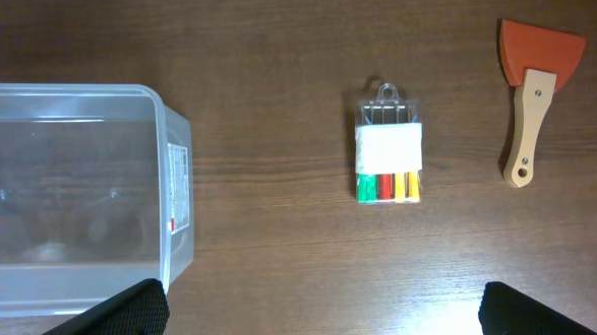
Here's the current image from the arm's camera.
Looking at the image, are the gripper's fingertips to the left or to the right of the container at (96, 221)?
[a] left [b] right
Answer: b
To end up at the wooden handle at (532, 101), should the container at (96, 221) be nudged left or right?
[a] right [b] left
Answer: a
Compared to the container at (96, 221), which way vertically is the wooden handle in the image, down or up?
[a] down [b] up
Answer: b
